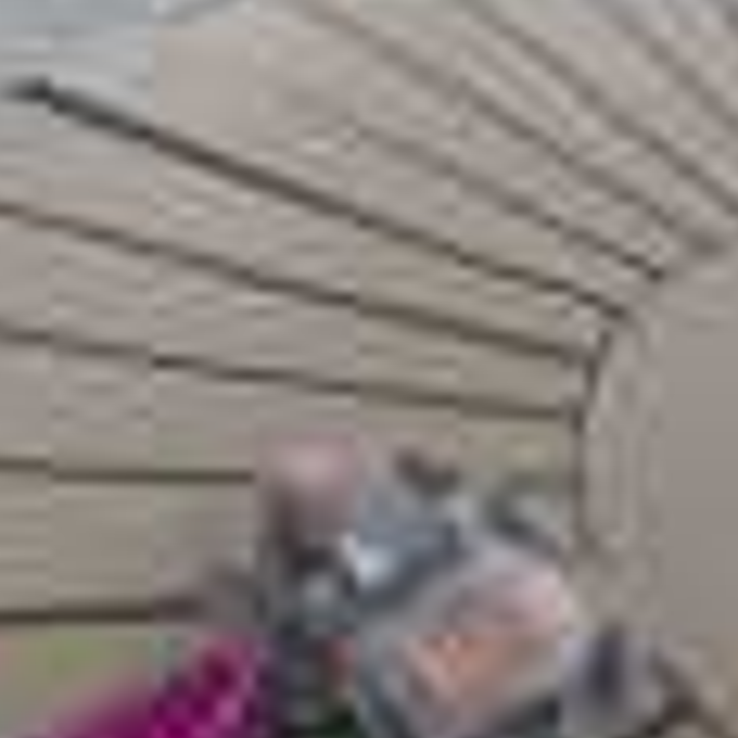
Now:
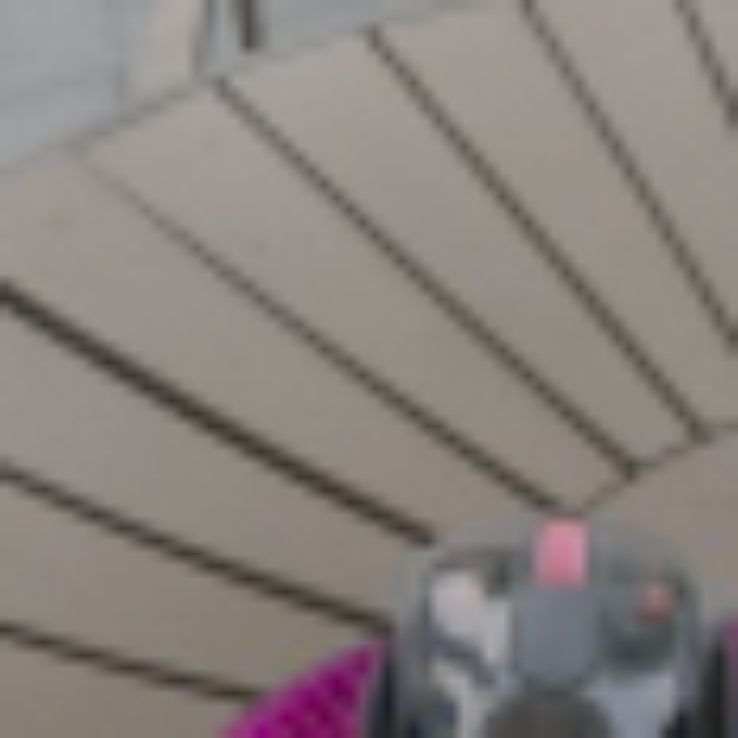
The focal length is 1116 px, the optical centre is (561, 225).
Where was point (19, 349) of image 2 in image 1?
[120, 158]
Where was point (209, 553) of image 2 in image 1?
[332, 296]
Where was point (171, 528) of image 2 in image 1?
[293, 278]
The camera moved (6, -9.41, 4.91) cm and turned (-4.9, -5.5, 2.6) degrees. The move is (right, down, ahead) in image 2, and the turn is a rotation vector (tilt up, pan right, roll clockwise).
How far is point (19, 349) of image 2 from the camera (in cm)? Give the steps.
Same point in image 1: (120, 158)
Lens distortion: too large to triangulate
Depth ≈ 34.8 cm
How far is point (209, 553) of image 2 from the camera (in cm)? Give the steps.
Same point in image 1: (332, 296)
Lens distortion: too large to triangulate
Depth ≈ 28.5 cm
